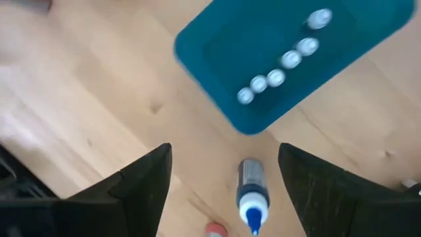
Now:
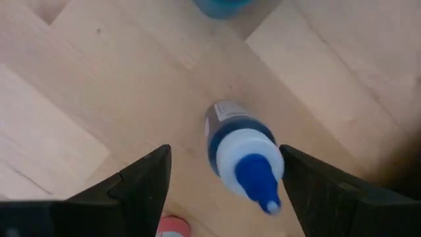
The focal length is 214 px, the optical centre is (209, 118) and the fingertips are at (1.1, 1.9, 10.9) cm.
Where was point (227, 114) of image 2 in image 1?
[247, 179]
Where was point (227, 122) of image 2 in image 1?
[246, 185]
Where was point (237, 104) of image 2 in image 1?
[257, 162]
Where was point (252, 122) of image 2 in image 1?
[259, 188]
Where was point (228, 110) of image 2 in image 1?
[249, 175]
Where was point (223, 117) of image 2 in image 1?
[245, 181]
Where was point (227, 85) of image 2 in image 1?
[253, 150]
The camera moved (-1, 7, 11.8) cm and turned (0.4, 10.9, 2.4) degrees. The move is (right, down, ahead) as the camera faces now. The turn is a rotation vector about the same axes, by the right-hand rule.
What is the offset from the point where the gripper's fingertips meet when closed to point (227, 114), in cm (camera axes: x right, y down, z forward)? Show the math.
In image 1: (247, 179)
Lens distortion: small
Without the rotation = (247, 179) rotated by (-0.4, -10.9, -2.4) degrees = (208, 179)
Shift in y = 179 - 114 = 65 px
Pixels from centre = 179 - 118 = 61 px
Depth = (focal length * move down - pixels from centre * move ahead) / shift = (214 * 7 - 61 * 11.8) / 65 = (1498 - 719.8) / 65 = 778.2 / 65 = 12.0 cm
Right of the camera = (x - centre x) * depth / focal length = (227 - 209) * 12.0 / 214 = 1.0 cm
Down from the camera = (y - centre y) * depth / focal length = (114 - 118) * 12.0 / 214 = -0.2 cm
Offset = (right, down, depth) - fingertips = (1.0, -0.2, 12.0) - (1.1, 1.9, 10.9) = (-0.1, -2.1, 1.1) cm
Between the fingers? no
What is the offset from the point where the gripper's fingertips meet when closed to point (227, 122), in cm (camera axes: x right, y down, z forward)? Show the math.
In image 1: (246, 185)
Lens distortion: small
Without the rotation = (246, 185) rotated by (-0.4, -10.9, -2.4) degrees = (208, 185)
Shift in y = 185 - 122 = 63 px
Pixels from centre = 185 - 118 = 67 px
Depth = (focal length * move down - pixels from centre * move ahead) / shift = (214 * 7 - 67 * 11.8) / 63 = (1498 - 790.6) / 63 = 707.4 / 63 = 11.2 cm
Right of the camera = (x - centre x) * depth / focal length = (227 - 209) * 11.2 / 214 = 0.9 cm
Down from the camera = (y - centre y) * depth / focal length = (122 - 118) * 11.2 / 214 = 0.2 cm
Offset = (right, down, depth) - fingertips = (0.9, 0.2, 11.2) - (1.1, 1.9, 10.9) = (-0.2, -1.7, 0.3) cm
Between the fingers? maybe
